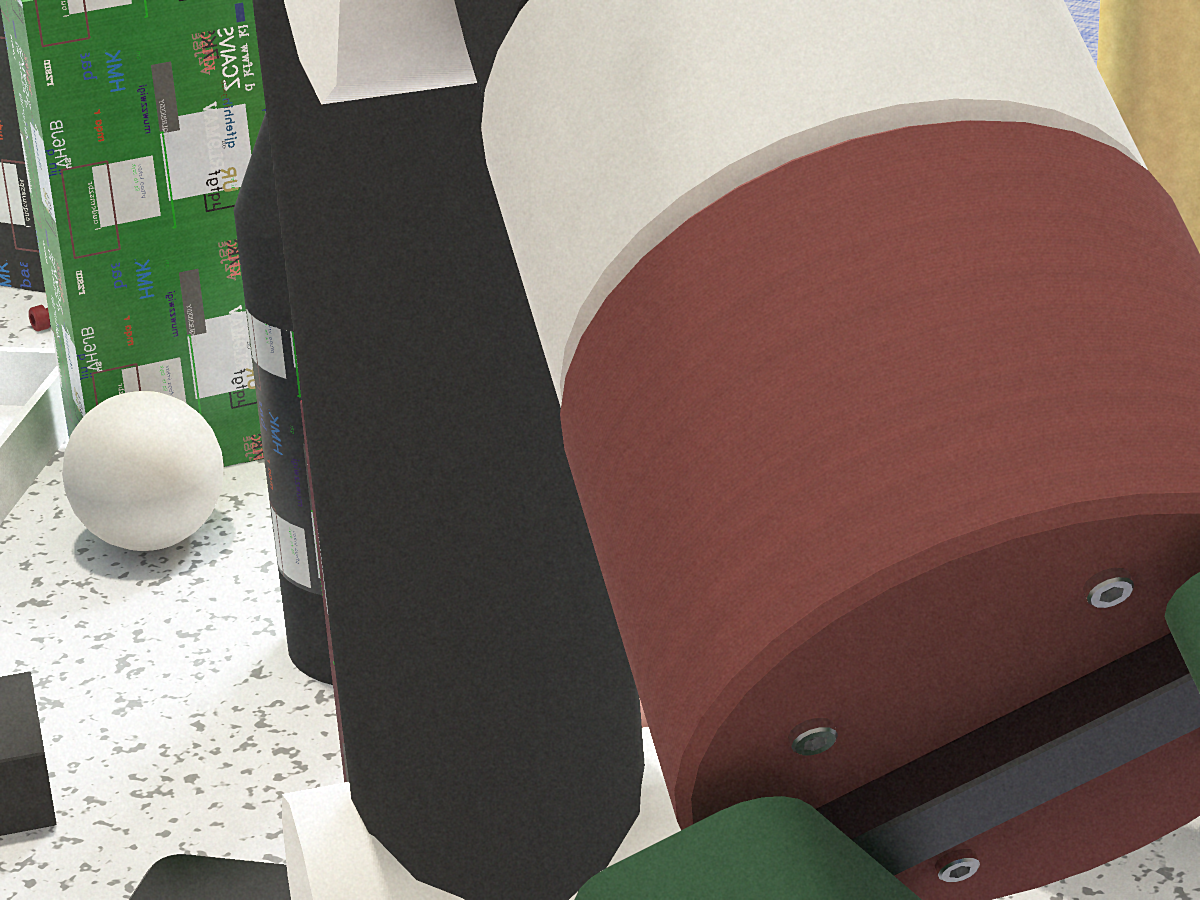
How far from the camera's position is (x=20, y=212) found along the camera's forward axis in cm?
144.7

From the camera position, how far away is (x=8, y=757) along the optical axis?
40.06 inches

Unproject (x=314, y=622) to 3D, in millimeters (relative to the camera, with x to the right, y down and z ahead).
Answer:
(-109, 66, 1099)

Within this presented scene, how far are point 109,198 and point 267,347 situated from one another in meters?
0.19

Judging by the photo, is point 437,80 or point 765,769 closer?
point 765,769

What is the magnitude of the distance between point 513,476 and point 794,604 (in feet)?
1.17

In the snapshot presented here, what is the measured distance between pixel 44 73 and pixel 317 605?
25.6 centimetres

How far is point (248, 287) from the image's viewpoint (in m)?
1.05

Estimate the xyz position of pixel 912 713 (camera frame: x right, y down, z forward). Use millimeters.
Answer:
(32, 27, 299)

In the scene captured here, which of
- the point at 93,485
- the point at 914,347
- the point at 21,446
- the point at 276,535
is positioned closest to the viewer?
the point at 914,347

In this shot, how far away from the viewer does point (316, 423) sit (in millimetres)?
652

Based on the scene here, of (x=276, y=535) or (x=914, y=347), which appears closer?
(x=914, y=347)

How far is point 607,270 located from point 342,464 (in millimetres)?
332

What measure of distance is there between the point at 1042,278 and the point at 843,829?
62 mm

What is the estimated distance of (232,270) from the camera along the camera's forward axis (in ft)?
4.07

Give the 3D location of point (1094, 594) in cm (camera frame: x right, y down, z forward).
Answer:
(4.9, 1.4, 28.7)

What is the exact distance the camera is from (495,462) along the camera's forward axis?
0.64 meters

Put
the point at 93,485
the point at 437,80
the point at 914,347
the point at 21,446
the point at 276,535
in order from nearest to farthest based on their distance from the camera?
the point at 914,347
the point at 437,80
the point at 276,535
the point at 93,485
the point at 21,446

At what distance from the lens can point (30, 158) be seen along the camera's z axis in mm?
1228

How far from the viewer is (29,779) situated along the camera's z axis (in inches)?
40.24

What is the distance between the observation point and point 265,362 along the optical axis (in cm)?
105.7

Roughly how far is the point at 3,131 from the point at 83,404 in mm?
244

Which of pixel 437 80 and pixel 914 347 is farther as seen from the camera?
pixel 437 80
